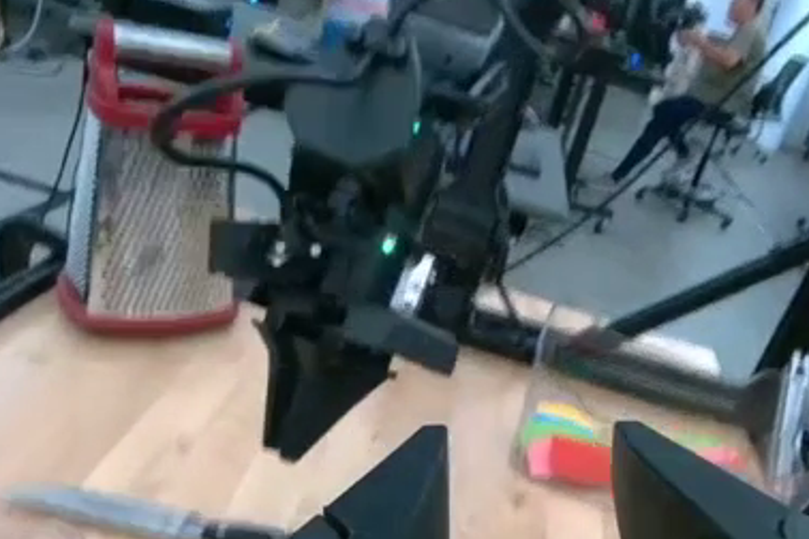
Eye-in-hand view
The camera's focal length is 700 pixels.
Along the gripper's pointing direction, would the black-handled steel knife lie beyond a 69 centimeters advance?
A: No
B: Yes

A: No

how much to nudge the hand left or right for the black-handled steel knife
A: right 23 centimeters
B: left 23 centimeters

B: left 23 centimeters

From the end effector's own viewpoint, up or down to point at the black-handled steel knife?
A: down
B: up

A: down

